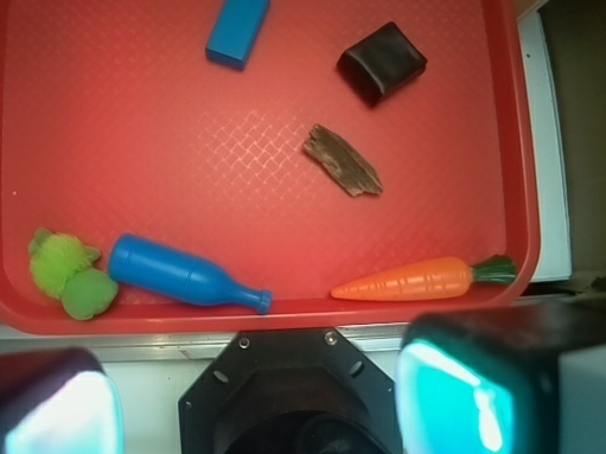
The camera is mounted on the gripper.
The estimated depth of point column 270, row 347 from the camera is 25.1 centimeters.
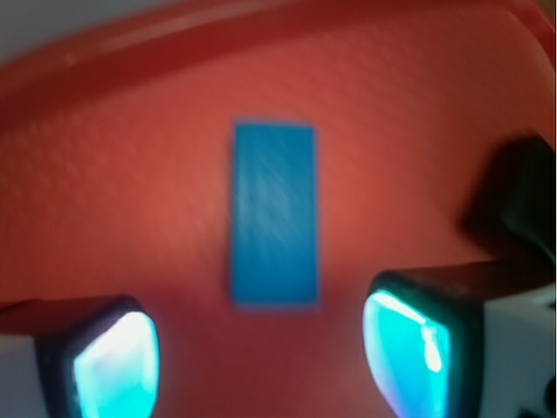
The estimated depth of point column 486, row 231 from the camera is 11.5 centimeters.
